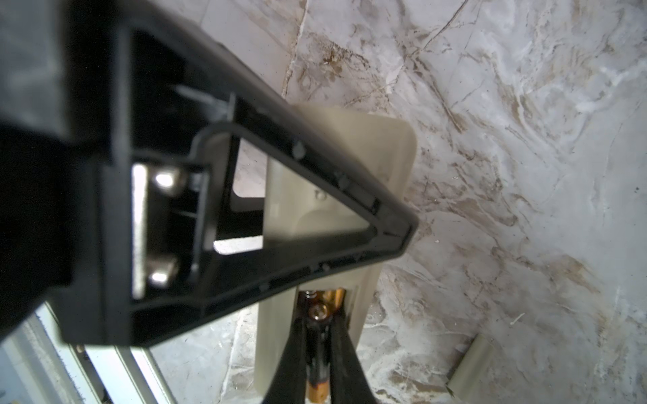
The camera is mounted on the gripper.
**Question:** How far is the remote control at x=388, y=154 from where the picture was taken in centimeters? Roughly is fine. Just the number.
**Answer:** 7

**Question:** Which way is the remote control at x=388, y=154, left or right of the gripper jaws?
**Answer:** right

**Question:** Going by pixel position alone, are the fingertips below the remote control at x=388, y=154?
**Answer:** yes

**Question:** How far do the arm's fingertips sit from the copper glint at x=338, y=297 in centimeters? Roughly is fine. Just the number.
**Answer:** 2

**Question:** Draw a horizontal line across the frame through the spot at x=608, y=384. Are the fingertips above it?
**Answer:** yes

